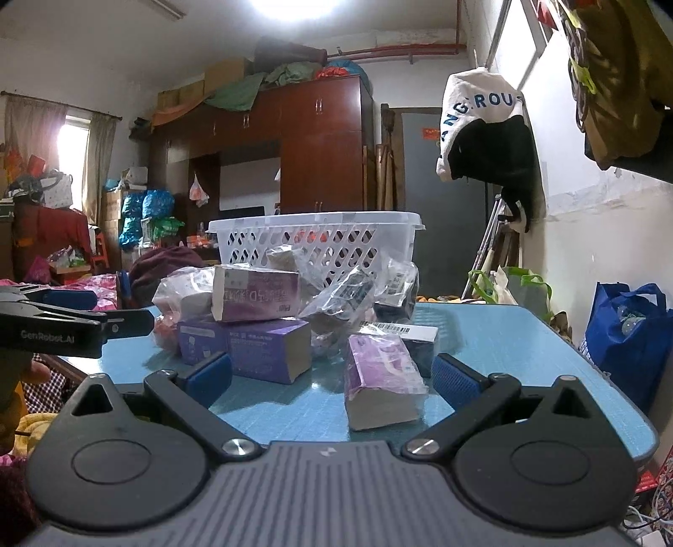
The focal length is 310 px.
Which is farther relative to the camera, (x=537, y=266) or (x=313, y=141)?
(x=313, y=141)

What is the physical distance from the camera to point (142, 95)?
3267 millimetres

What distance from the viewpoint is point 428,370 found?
0.21 metres

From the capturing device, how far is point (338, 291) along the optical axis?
0.25 m

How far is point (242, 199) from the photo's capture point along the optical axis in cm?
348.3

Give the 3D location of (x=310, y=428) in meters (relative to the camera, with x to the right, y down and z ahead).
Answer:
(-0.013, 0.084, 0.163)

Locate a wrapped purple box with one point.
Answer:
[382,378]

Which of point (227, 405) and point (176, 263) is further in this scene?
point (176, 263)

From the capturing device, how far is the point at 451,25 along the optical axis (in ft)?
7.52

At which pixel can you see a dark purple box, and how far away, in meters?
[269,350], 0.212 meters

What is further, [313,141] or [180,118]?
[180,118]

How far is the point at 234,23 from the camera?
7.972ft

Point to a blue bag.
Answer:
(627, 336)

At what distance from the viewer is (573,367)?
0.20 metres

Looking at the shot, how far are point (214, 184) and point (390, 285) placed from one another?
3717 millimetres

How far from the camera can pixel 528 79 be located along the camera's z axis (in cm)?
105.6

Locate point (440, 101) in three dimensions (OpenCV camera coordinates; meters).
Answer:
(1.106, -1.843, 2.725)

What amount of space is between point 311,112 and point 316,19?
1219 millimetres

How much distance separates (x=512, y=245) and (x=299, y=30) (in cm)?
313.6

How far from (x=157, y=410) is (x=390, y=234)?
0.30m
